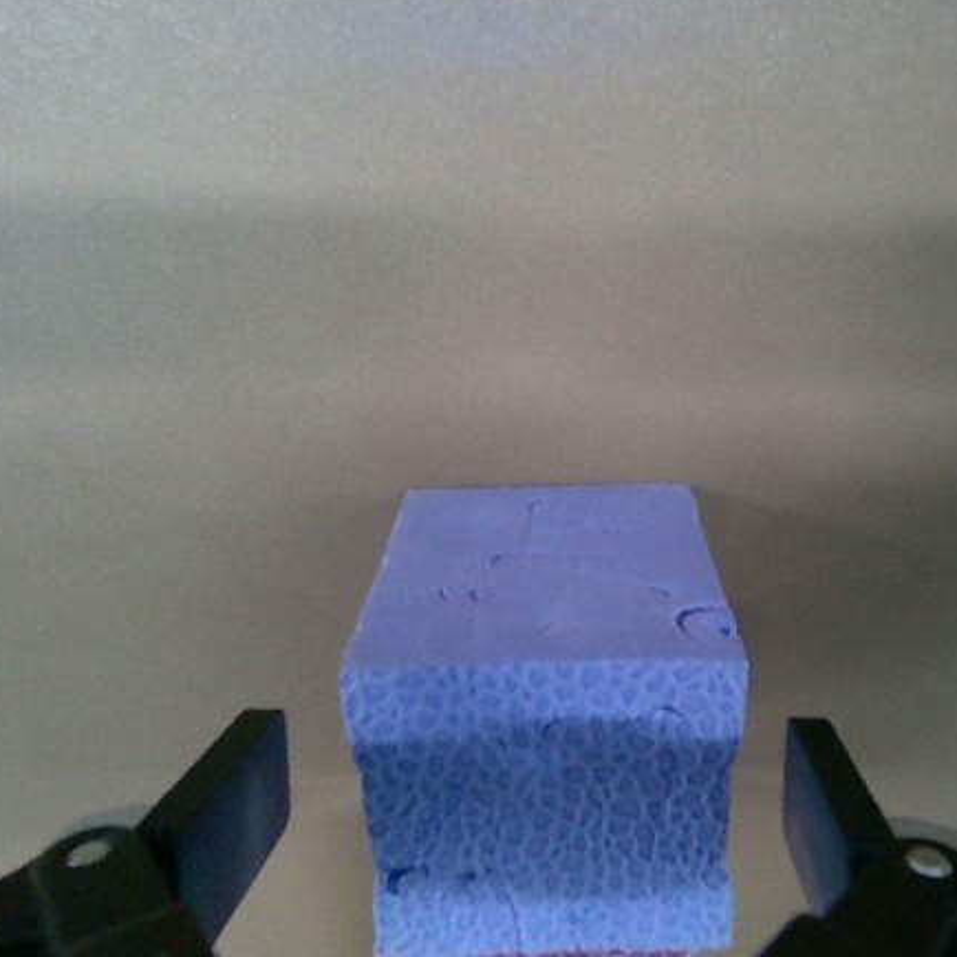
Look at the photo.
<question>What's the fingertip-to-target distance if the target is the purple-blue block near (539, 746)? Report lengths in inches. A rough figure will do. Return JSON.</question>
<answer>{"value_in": 2}</answer>
